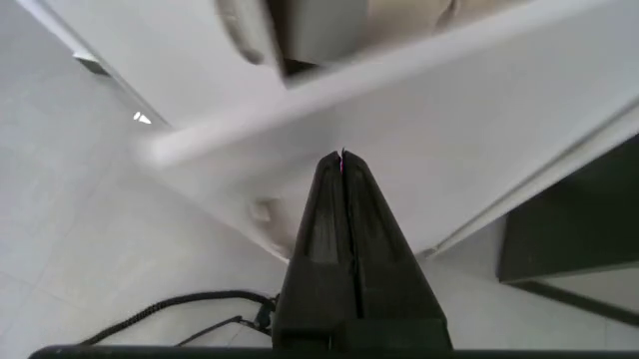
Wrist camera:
### the depth at point column 138, row 143?
Options: 20.9 inches | 38.7 inches
38.7 inches

### If you stretched a string from point column 138, row 143 straight to point column 257, row 337, how long would it be?
Options: 50.2 inches | 26.4 inches | 13.9 inches
26.4 inches

### What is the Euclidean distance between point column 457, row 326 and point column 259, row 332?
Options: 9.8 inches | 3.1 inches | 17.6 inches | 5.5 inches
17.6 inches

